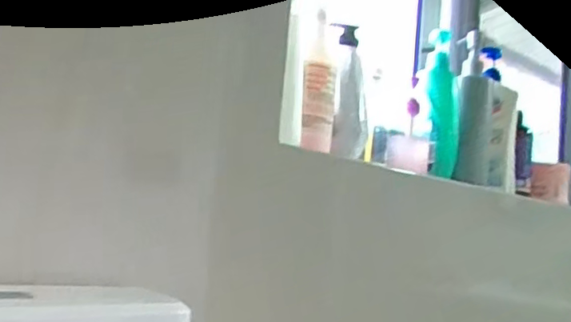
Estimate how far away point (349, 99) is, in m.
0.82
